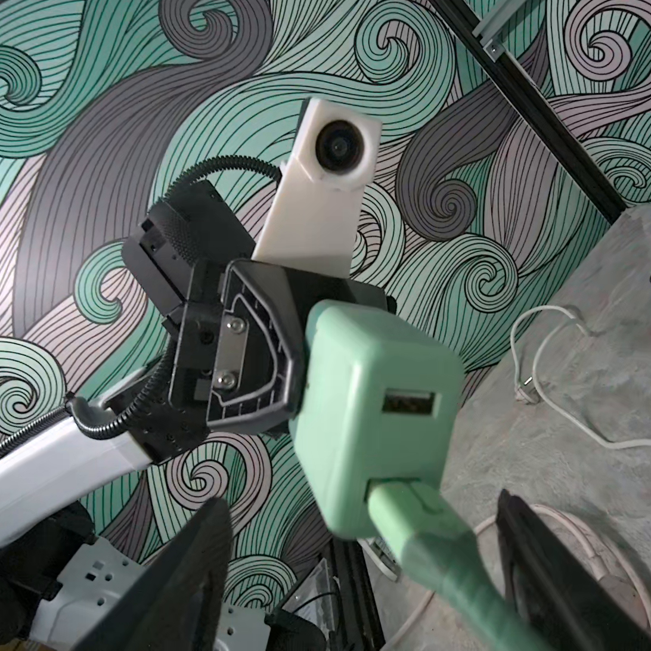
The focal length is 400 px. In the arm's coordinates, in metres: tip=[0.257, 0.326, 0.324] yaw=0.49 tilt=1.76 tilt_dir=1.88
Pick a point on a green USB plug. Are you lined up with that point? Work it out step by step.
Green USB plug: at (400, 502)
Going straight down, the gripper lands at: (354, 517)
Offset right in the image: about 0.016 m
Offset up in the image: about -0.014 m (as if seen from straight overhead; perspective puts the point's pixel above the landing spot)
Image right, in the arm's axes = (cos(yaw), sin(yaw)) = (cos(0.49), sin(0.49)) = (0.882, 0.471)
Image up, in the arm's axes = (-sin(yaw), cos(yaw)) = (-0.471, 0.882)
Move = offset right * image right + offset up * image up = 0.016 * (0.882, 0.471) + (-0.014) * (-0.471, 0.882) = (0.021, -0.005) m
Goal = tip + move = (0.257, 0.326) + (0.021, -0.005) = (0.278, 0.321) m
Length of the move = sqrt(0.021^2 + (-0.005)^2) = 0.022 m
Lined up (within 0.02 m)? 0.022 >= 0.02, so no
